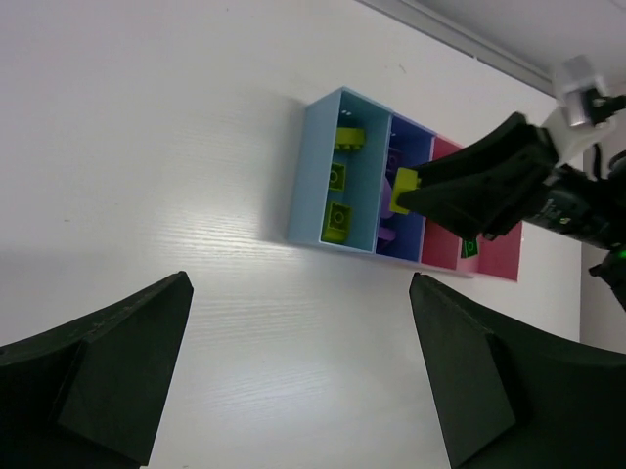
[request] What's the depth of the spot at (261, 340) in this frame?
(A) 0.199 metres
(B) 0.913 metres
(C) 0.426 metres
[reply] C
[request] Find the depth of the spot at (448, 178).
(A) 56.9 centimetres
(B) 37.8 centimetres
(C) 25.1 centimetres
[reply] B
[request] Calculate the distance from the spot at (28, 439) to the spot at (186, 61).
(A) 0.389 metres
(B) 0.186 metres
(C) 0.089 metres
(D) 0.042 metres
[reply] A
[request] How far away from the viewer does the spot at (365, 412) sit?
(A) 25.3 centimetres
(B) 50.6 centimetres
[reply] B
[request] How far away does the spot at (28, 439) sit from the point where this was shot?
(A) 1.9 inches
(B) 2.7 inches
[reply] B
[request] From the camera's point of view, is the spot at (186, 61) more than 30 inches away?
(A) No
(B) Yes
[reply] A
